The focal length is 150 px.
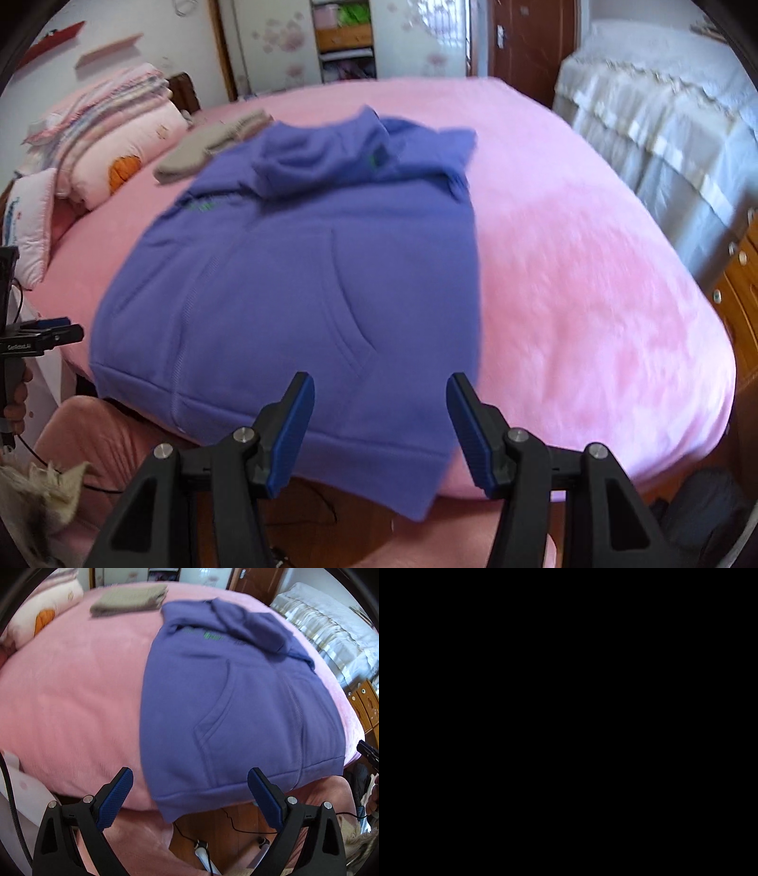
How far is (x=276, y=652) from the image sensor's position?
26.6 cm

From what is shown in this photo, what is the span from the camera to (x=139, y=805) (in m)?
0.152

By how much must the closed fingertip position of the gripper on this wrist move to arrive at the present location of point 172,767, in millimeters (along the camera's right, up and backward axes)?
(-18, -7, -23)

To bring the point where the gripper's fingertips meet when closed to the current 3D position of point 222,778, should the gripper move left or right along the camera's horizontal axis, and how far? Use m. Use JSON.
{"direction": "right", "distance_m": 0.037}

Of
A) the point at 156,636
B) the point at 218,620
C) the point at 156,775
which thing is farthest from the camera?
the point at 218,620

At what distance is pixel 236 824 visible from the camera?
611 millimetres

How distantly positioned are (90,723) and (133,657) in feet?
0.438

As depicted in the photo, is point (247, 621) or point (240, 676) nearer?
point (240, 676)

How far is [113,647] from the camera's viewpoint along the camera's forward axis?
0.226 meters

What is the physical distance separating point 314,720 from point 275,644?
180mm

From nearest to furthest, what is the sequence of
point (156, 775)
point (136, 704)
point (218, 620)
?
point (156, 775) → point (136, 704) → point (218, 620)

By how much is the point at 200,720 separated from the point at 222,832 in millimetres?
694

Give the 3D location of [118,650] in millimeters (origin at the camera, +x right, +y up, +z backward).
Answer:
(-132, 146, -222)

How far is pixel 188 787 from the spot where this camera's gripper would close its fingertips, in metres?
0.035

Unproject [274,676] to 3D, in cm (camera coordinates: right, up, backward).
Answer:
(15.8, 9.6, -22.5)

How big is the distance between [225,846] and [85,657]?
0.914 metres

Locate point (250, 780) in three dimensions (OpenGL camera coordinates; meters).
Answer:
(0.047, -0.040, -0.100)

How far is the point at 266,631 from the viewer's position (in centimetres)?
23.6

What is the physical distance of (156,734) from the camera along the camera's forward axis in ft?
0.538

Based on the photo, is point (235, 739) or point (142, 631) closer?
point (235, 739)

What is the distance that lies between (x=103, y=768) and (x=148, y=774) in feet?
0.193

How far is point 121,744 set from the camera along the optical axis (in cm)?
16.3

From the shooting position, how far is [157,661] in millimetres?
207

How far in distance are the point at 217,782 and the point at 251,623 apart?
341 millimetres

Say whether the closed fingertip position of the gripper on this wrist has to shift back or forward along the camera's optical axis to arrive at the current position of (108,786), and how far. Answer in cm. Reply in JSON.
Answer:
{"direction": "back", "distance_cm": 5.3}

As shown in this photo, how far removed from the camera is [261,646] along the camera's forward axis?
0.873 ft

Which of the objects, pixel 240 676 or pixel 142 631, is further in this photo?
pixel 142 631
